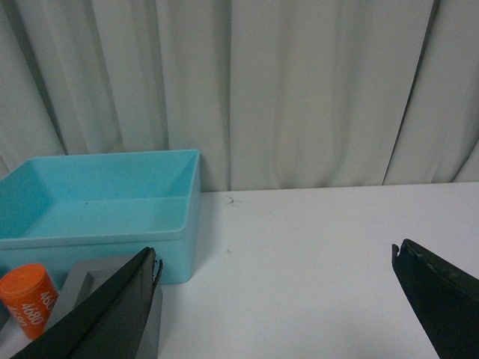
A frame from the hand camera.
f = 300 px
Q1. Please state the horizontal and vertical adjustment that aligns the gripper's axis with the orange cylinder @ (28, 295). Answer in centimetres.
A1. 23.3 to the left; 19.1 down

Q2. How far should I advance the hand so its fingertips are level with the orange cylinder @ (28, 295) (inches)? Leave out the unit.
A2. 5.3

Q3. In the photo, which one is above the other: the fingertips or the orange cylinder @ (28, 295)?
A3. the fingertips

